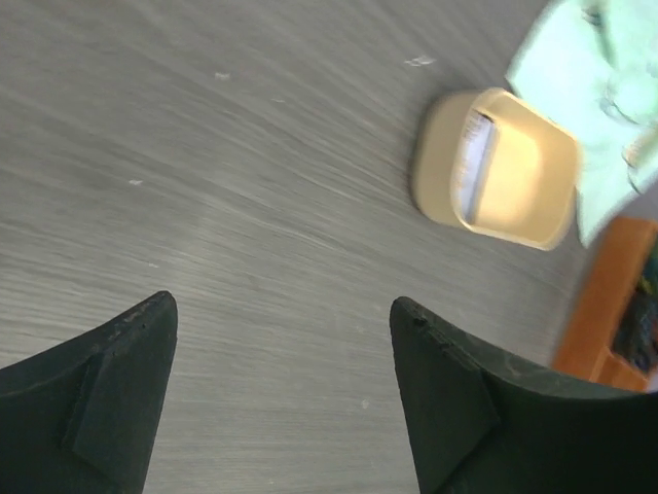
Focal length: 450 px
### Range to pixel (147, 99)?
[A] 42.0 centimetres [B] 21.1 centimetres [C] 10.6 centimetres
[B] 21.1 centimetres

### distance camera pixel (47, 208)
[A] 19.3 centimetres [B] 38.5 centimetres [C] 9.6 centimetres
[A] 19.3 centimetres

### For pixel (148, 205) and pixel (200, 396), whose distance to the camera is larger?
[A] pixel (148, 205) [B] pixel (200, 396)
[B] pixel (200, 396)

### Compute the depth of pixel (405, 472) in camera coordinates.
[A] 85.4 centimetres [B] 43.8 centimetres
[B] 43.8 centimetres

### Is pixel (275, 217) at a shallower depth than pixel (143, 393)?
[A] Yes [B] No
[B] No

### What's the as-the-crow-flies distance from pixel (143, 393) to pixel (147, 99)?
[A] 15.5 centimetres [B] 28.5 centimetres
[A] 15.5 centimetres

